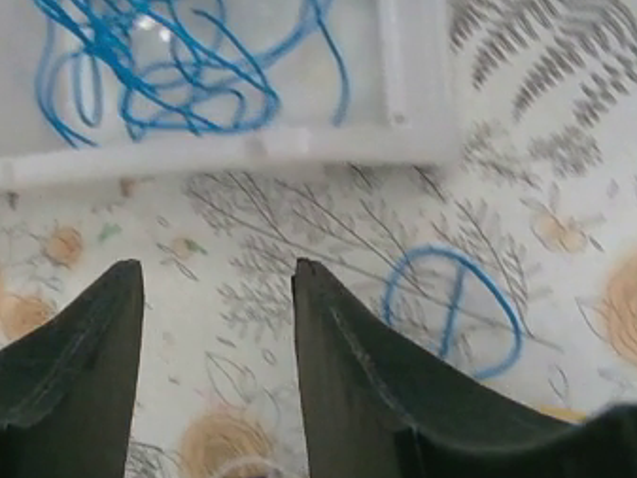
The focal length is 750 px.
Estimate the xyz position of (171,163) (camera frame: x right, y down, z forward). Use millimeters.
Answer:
(-46, -23, 225)

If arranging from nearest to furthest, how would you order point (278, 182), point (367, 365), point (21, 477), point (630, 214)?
point (21, 477) → point (367, 365) → point (630, 214) → point (278, 182)

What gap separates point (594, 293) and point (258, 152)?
0.132 meters

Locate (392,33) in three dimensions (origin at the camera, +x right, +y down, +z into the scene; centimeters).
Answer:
(2.4, -6.8, 24.5)

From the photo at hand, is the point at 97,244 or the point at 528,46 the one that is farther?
the point at 97,244

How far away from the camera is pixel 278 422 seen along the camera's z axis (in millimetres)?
297

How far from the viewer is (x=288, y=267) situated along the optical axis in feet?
0.974

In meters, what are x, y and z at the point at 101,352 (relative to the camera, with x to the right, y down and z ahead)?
(-0.029, 0.015, 0.096)

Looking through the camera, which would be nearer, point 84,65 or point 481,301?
point 481,301

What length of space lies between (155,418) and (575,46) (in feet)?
0.714

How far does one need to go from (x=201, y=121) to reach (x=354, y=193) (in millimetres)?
70

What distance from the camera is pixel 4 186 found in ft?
0.786

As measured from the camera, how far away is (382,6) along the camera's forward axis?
246 mm

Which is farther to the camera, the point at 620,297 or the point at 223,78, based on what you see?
the point at 223,78

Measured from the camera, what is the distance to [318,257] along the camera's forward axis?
294 mm

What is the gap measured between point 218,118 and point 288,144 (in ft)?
0.308

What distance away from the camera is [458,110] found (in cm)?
28.3

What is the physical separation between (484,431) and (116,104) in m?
0.272

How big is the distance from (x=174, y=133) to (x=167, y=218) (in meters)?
0.036

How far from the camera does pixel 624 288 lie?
26.9 cm

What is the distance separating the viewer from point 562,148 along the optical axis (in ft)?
0.900

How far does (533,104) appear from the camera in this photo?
0.908 feet

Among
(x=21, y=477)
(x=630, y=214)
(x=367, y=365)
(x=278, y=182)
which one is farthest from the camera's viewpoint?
(x=278, y=182)
